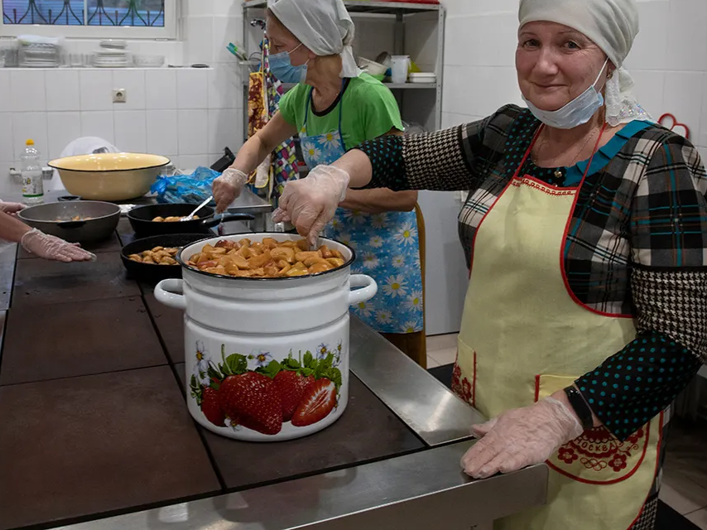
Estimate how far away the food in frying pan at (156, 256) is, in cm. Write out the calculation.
Edge pixels: (127, 256), (175, 258)
True size ≈ 12.3 cm
Apparent size = √((175 - 127)² + (258 - 256)²) = 48 px
Focal length ≈ 740 px
Depth = focal length × true size / apparent size = 740 × 12.3 / 48 = 189.6 cm
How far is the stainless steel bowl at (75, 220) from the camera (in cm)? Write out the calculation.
Edge pixels: (18, 216), (120, 216)
True size ≈ 32.1 cm
Apparent size = 120 - 18 = 102 px
Depth = focal length × true size / apparent size = 740 × 32.1 / 102 = 232.9 cm
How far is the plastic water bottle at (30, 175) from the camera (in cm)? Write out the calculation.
Edge pixels: (29, 138), (33, 204)
True size ≈ 36.1 cm
Apparent size = √((33 - 29)² + (204 - 138)²) = 66 px
Depth = focal length × true size / apparent size = 740 × 36.1 / 66 = 404.8 cm
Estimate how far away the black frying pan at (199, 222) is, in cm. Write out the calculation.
Edge pixels: (129, 222), (253, 214)
True size ≈ 38.4 cm
Apparent size = √((253 - 129)² + (222 - 214)²) = 124 px
Depth = focal length × true size / apparent size = 740 × 38.4 / 124 = 229.2 cm
